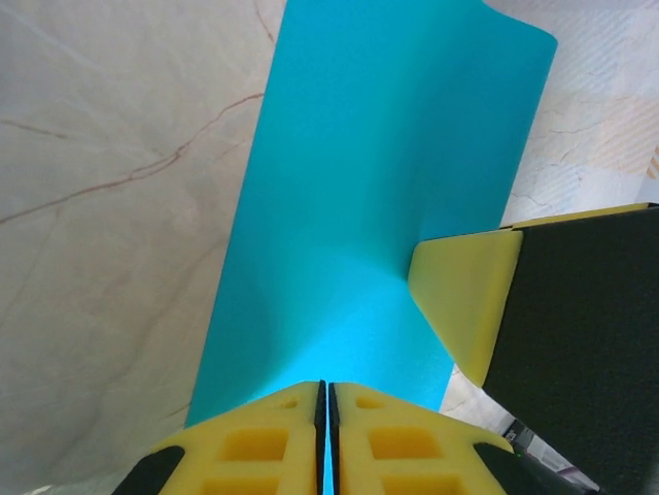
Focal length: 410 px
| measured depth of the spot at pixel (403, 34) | 4 in |
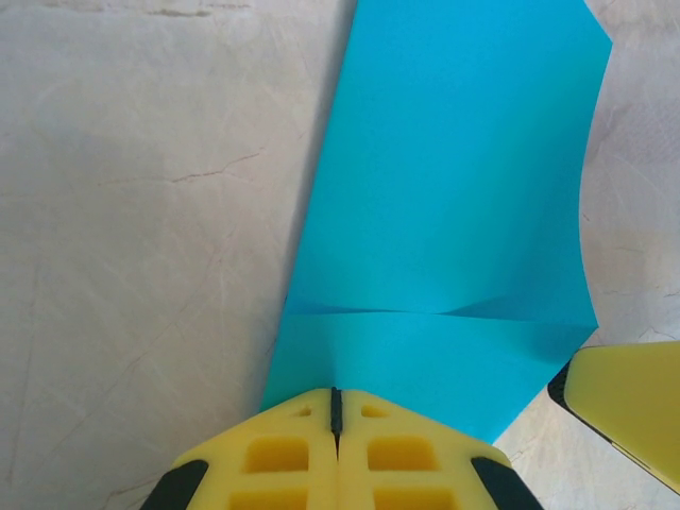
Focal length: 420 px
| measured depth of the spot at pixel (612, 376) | 4 in |
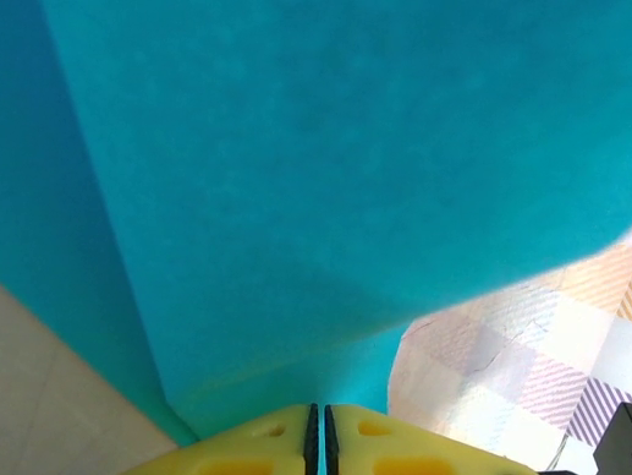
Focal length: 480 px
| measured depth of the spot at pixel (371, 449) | 3 in |
